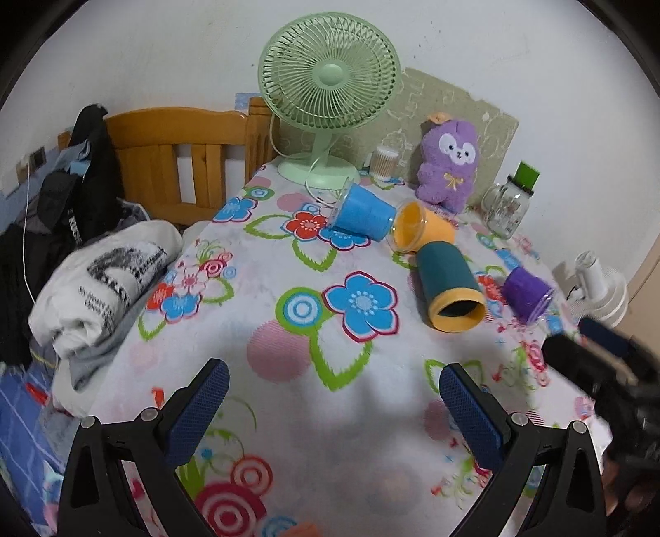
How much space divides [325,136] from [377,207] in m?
0.23

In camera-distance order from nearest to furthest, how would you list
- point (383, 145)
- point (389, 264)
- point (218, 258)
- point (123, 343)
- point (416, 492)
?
point (416, 492) < point (123, 343) < point (218, 258) < point (389, 264) < point (383, 145)

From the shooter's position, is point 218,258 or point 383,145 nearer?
point 218,258

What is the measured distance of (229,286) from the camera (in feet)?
0.82

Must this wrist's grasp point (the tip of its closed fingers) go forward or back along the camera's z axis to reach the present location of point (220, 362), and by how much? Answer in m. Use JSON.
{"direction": "back", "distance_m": 0.028}

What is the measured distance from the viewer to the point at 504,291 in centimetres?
33.0

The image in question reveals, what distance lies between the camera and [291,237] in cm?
32.8

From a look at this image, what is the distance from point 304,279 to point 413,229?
0.17 metres

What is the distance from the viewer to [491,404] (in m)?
0.07

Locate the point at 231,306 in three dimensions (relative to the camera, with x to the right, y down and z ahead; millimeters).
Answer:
(-98, 17, 235)

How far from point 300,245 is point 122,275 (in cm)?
31.3

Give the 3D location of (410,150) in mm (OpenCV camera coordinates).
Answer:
(190, -334, 528)

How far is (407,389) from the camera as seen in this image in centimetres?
20.9

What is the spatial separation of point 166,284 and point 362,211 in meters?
0.26

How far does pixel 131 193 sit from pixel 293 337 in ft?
2.71

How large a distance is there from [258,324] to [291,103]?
0.33 meters

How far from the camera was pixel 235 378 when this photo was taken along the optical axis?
0.613 ft

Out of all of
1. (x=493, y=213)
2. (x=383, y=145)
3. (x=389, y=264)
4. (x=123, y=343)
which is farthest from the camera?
(x=383, y=145)

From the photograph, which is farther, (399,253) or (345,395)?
(399,253)

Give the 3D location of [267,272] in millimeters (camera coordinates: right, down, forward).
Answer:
(-71, -17, 275)

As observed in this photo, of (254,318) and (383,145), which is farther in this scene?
(383,145)

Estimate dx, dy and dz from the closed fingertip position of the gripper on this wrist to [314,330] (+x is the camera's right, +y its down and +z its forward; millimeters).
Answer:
(-16, 4, 106)

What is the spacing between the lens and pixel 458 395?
90 millimetres

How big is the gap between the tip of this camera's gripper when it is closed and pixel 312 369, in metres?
0.09

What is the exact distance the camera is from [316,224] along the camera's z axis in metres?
0.36

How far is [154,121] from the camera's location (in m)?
0.45

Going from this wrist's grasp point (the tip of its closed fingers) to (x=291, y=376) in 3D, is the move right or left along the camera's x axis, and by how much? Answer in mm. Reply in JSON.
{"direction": "left", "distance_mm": 33}
